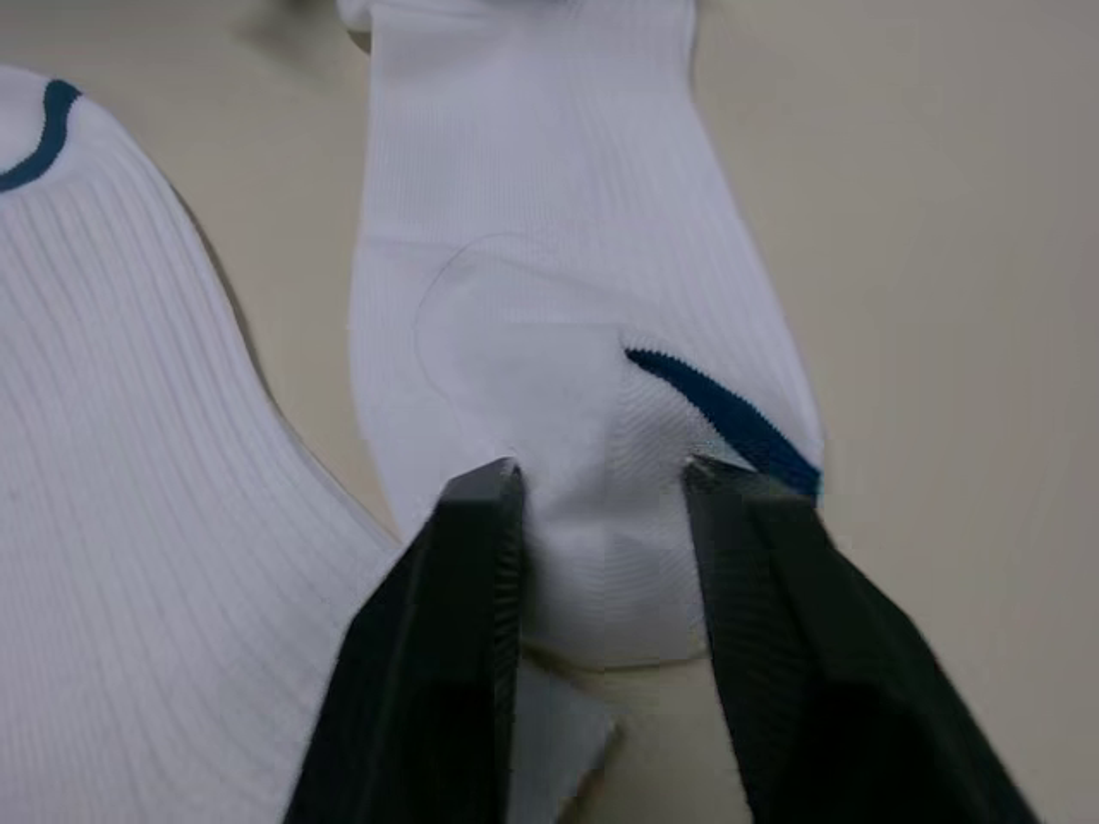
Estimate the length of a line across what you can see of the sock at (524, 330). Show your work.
Real size ≈ 8.1 cm
Edges: (350, 336), (783, 323)
Size in pixels = √((783 - 350)² + (336 - 323)²) = 433 px
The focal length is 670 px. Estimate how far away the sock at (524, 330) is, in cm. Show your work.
Depth = focal length × real size / size in pixels = 670 × 8.1 / 433 = 12.5 cm
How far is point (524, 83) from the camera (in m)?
0.166
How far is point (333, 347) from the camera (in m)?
0.122
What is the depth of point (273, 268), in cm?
13.2
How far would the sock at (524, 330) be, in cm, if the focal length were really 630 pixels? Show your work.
Depth = focal length × real size / size in pixels = 630 × 8.1 / 433 = 11.8 cm
